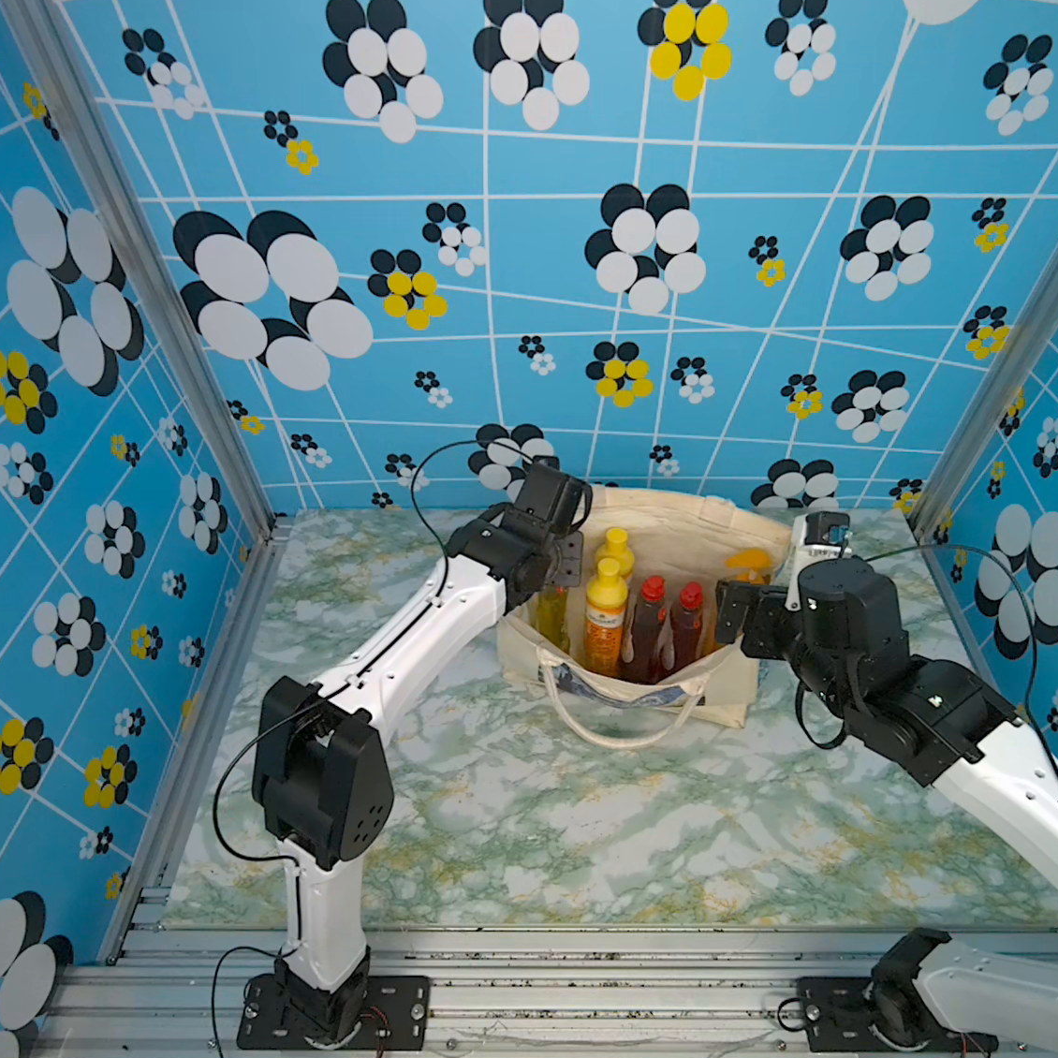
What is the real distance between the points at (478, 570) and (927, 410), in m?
0.857
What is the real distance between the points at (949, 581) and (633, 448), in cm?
59.5
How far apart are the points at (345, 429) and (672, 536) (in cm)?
57.2
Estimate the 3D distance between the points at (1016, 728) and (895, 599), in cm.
11.7
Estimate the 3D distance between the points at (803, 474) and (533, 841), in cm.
76.5
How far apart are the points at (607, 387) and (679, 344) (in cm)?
12.5
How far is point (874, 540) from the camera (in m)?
1.202
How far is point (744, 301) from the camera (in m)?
0.962
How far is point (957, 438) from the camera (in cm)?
111.1
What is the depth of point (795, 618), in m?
0.628
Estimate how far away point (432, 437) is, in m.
1.136
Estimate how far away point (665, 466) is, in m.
1.196
